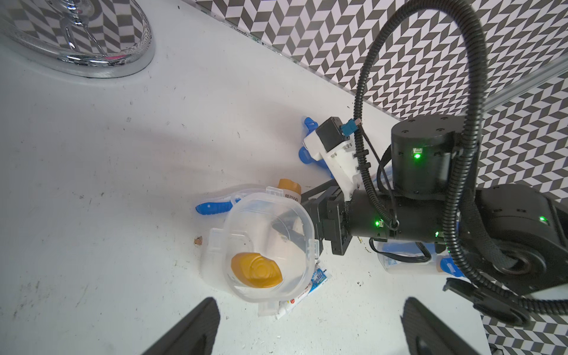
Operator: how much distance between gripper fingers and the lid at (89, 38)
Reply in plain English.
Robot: The distance from the fingertips to the lid at (89, 38) is 36.5 cm.
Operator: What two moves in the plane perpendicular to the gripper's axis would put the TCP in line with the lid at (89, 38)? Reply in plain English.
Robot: Aligning the claw with the lid at (89, 38) in the gripper's frame takes 25.3 cm left and 13.2 cm up.
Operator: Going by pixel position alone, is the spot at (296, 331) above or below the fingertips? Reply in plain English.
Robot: The spot at (296, 331) appears below the fingertips in the photo.
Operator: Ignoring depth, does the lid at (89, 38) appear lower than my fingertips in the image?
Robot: No.
